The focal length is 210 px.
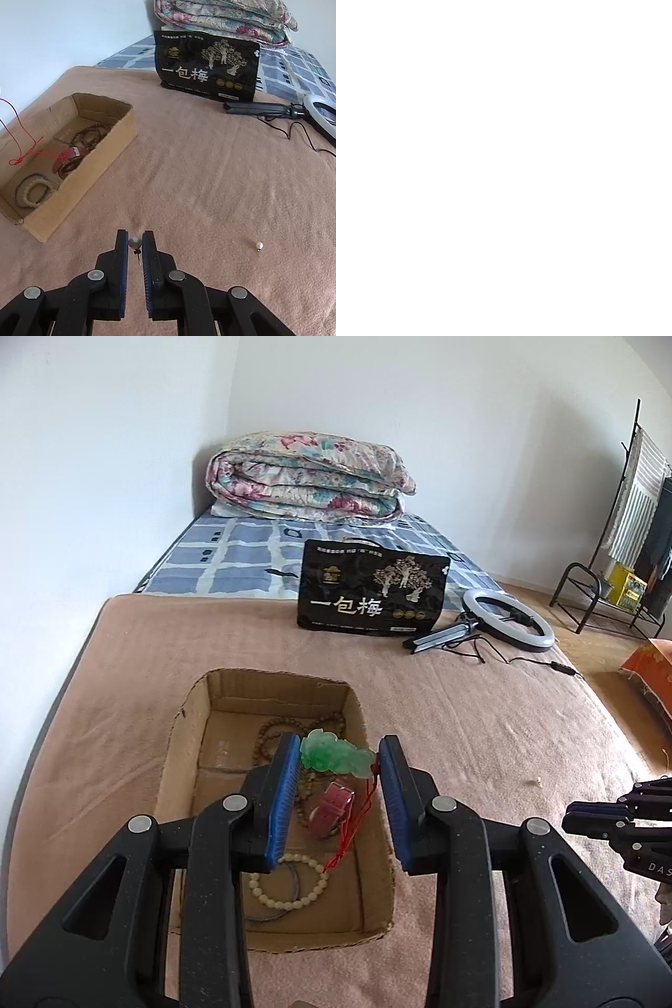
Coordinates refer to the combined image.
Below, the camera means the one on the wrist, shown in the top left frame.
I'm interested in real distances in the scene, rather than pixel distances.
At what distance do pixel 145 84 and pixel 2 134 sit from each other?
0.400 meters

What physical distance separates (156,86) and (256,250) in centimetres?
43.5

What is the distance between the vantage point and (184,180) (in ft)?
0.984

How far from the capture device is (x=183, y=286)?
0.066m

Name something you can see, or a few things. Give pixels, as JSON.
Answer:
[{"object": "tiny pearl earring", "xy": [135, 243]}]

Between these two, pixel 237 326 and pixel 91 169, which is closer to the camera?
pixel 237 326

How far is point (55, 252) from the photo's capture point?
0.733 feet

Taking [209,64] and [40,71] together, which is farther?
[40,71]

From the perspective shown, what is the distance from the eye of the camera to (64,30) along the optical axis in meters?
0.506

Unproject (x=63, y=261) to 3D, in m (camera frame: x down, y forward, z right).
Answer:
(0.121, 0.217, -0.130)

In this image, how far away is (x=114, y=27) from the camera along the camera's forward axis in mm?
720

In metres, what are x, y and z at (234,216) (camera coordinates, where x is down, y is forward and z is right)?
(0.063, 0.260, 0.092)

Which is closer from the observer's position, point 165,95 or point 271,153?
point 271,153

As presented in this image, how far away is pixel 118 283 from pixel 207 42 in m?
0.437

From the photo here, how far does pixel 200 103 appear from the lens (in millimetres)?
437

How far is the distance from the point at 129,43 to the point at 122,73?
440 millimetres

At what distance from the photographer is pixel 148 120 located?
1.308 feet

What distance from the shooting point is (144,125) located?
15.31 inches
